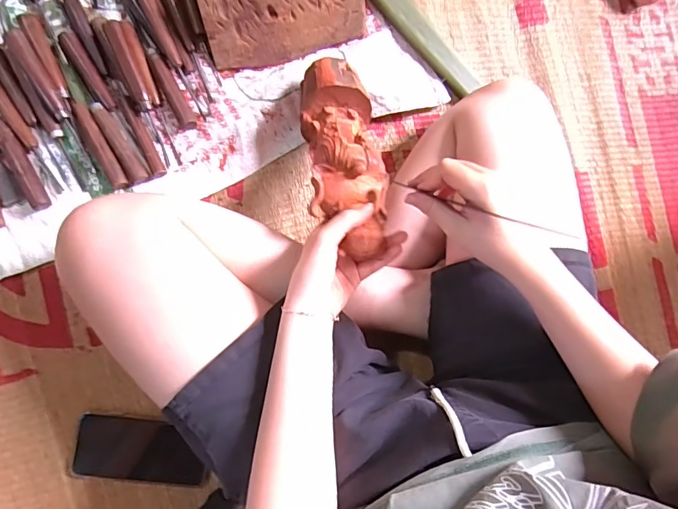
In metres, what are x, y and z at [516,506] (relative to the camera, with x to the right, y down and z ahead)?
(0.113, 0.160, 0.282)

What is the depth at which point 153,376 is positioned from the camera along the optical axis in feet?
1.301

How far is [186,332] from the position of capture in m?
0.405

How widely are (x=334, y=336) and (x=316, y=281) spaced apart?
0.057m

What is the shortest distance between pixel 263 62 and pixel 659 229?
2.032ft

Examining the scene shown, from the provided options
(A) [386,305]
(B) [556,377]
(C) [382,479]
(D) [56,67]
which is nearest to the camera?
(C) [382,479]

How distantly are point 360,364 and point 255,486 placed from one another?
5.56 inches

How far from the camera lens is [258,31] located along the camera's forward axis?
55.9 cm

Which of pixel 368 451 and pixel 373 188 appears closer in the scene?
pixel 368 451

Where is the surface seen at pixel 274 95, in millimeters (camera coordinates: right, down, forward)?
(-82, -201, 564)

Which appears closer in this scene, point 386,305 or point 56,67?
point 386,305

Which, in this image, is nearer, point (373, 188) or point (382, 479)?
point (382, 479)

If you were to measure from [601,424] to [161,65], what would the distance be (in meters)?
0.616

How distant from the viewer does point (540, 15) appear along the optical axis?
643 mm

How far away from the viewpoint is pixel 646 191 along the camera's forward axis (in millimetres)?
666

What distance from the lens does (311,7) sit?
56.1 cm

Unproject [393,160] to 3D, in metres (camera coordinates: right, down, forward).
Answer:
(0.074, -0.128, 0.608)

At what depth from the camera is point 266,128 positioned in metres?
0.573

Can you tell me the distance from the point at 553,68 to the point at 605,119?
0.109 metres

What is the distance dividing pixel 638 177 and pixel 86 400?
2.685 ft

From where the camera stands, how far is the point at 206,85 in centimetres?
57.5

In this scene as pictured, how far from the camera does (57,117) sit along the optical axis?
21.07 inches

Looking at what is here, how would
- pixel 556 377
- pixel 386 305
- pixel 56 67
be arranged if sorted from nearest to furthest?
pixel 556 377
pixel 386 305
pixel 56 67
